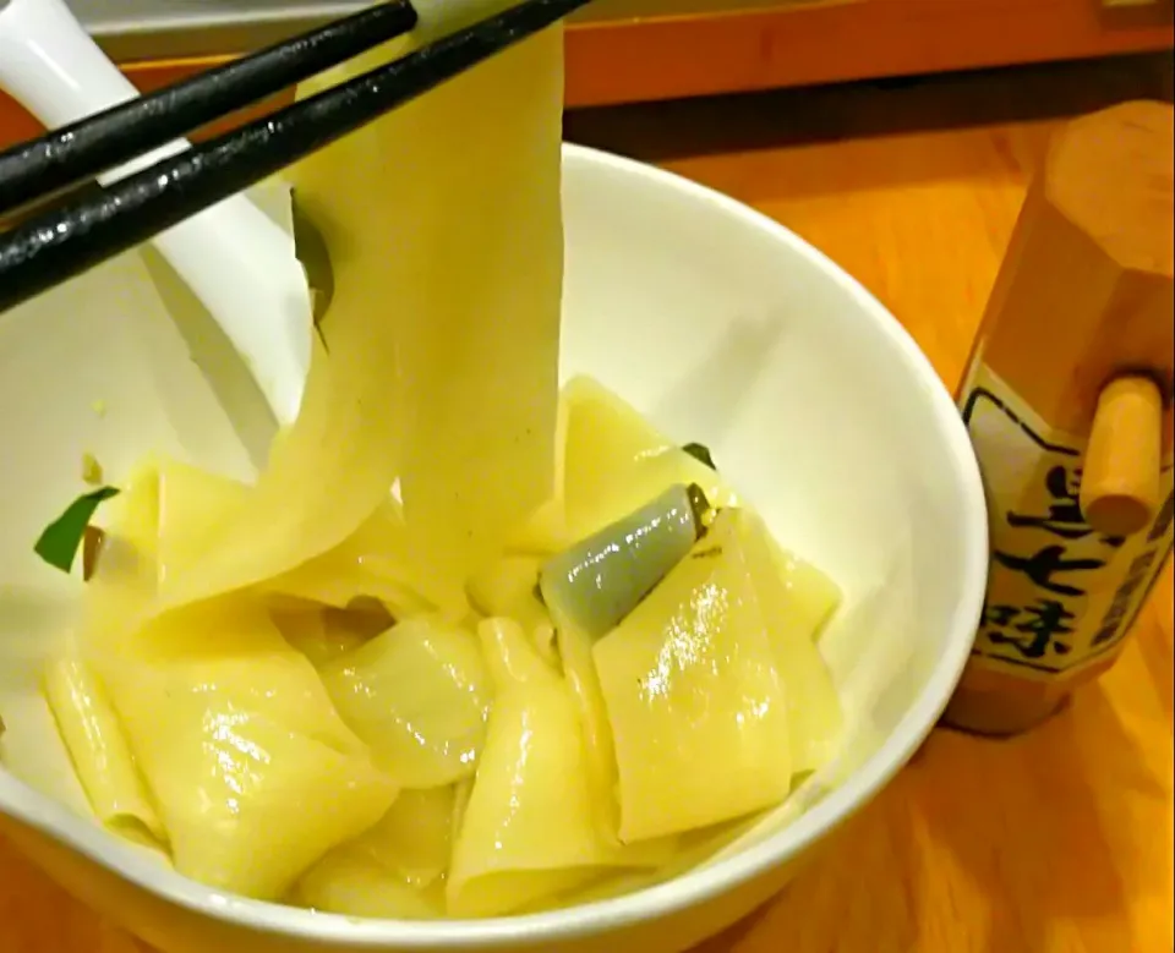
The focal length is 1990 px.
[request] please estimate depth for the wide flat udon noodle located at (420, 332)
[reply] 303 mm
[request] What's the camera depth reading for the point at (828, 307)?
[reply] 336 mm
[request] Compute the depth of the point at (862, 547) in camera coordinates.
[reply] 331 mm
[request] The green onion piece located at (623, 562) is how far from the camera?
[reply] 318 mm
[request] What's the distance to the point at (1065, 746) from the camera position?
[reply] 344 mm
[request] Distance between the wide flat udon noodle located at (420, 332) and the green onion piece located at (623, 562) please
[reply] 50 mm
[request] In this picture, how far from the camera is the point at (654, 326)?
[reply] 365 mm
